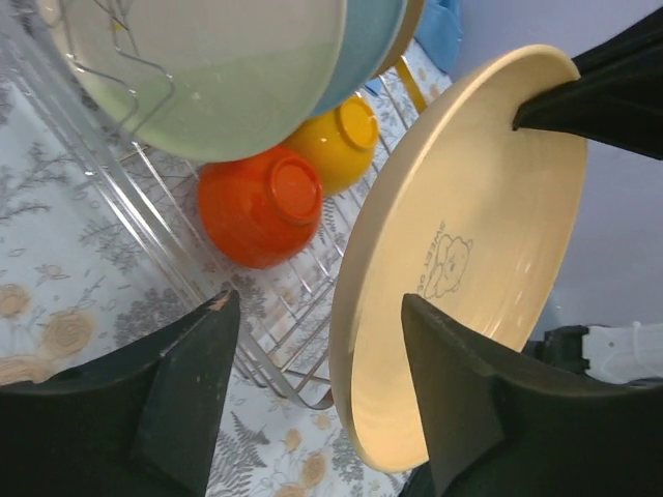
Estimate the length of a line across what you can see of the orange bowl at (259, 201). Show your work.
Real size ≈ 9.7 cm
Edges: (204, 224), (321, 194)
Size in pixels = sqrt((321 - 204)^2 + (224 - 194)^2) = 121 px
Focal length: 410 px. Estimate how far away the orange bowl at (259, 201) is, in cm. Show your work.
Distance from the camera = focal length * real size / size in pixels = 410 * 9.7 / 121 = 32.9 cm
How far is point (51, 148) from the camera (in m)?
0.28
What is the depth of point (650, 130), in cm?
19.0
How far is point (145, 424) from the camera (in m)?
0.07
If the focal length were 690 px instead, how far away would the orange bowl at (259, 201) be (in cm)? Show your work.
Distance from the camera = focal length * real size / size in pixels = 690 * 9.7 / 121 = 55.3 cm
